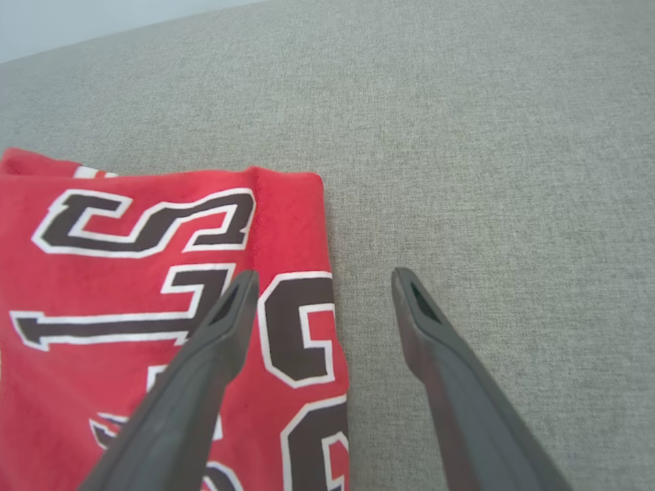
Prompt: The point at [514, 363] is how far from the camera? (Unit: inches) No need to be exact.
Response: About 5 inches

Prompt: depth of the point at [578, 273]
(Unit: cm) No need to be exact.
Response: About 14 centimetres

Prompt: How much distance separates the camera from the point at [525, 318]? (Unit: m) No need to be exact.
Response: About 0.14 metres

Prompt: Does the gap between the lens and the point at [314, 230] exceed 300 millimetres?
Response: No

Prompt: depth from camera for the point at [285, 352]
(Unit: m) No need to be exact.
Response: About 0.12 metres

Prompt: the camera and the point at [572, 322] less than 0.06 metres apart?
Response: No

